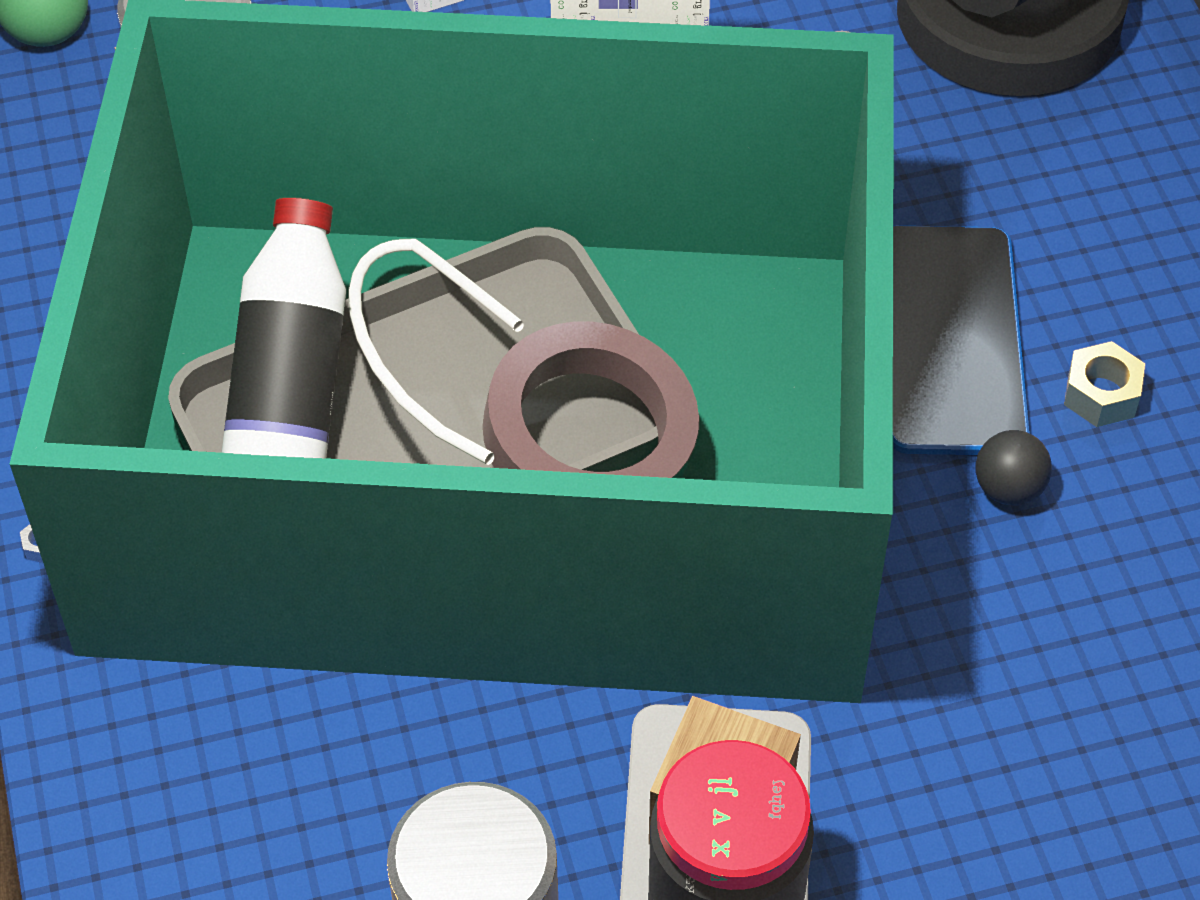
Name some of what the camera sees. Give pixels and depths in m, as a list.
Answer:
- phone (955, 340): 1.371 m
- bottle (287, 339): 1.266 m

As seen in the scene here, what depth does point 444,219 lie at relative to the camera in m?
1.407

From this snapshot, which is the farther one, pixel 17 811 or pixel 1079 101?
pixel 1079 101

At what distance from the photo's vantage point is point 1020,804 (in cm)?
121.4

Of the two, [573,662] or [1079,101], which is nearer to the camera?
[573,662]

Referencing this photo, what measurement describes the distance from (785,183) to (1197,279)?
246mm

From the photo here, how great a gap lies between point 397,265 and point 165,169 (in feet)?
0.472

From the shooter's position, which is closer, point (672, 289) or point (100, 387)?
point (100, 387)

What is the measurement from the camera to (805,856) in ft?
3.145

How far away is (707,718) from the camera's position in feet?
3.486

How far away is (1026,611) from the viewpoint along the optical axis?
1.278m

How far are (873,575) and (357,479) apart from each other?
0.243 metres

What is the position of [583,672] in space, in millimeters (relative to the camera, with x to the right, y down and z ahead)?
(-8, 111, 1241)

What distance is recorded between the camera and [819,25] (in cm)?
152.4

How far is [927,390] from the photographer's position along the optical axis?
53.17 inches

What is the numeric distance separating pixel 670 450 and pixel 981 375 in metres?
0.199

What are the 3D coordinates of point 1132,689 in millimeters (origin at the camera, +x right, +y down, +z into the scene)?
(269, 121, 1251)

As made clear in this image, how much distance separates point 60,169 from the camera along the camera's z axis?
57.36 inches
